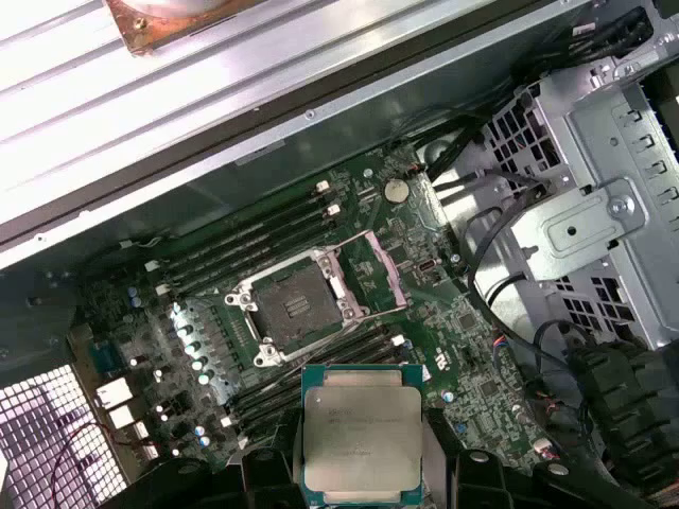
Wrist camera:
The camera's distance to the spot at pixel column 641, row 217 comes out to 27.3 centimetres.
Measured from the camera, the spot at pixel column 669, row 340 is 27.2 centimetres away.
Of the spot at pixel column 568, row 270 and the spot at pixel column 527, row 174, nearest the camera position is the spot at pixel column 568, row 270.
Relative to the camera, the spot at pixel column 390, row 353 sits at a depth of 34.5 centimetres.
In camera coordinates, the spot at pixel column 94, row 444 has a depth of 28.9 centimetres.
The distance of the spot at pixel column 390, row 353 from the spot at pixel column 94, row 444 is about 22.6 centimetres.
